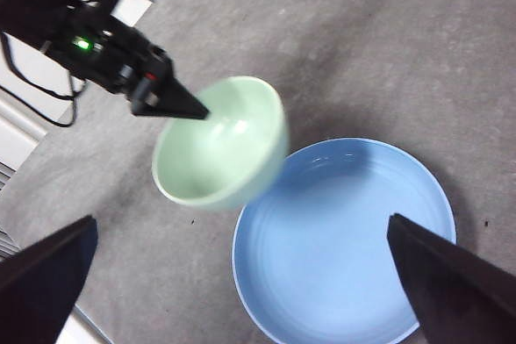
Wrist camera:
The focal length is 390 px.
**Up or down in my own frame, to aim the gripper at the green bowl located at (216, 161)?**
Down.

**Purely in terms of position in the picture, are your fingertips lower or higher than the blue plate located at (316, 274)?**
Higher.

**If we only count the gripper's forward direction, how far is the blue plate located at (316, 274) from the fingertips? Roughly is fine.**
Approximately 180 millimeters.

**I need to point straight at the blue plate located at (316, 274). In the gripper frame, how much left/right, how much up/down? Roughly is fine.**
65 millimeters right, 174 millimeters down.

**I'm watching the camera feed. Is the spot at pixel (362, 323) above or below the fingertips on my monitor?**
Below.

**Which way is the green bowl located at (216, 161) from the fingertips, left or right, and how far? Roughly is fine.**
29 millimeters left.

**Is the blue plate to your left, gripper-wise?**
No.

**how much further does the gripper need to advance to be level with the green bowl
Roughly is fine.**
Approximately 284 millimeters.

